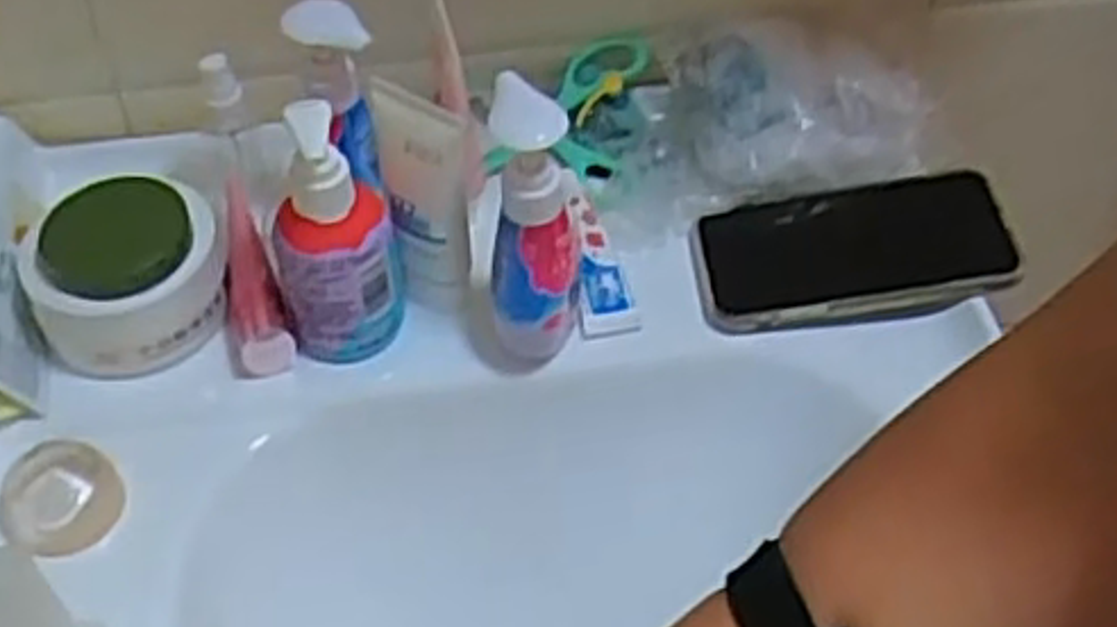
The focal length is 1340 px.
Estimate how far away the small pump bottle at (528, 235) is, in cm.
60.4
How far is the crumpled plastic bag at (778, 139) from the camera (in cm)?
71.2
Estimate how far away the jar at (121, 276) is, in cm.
64.0
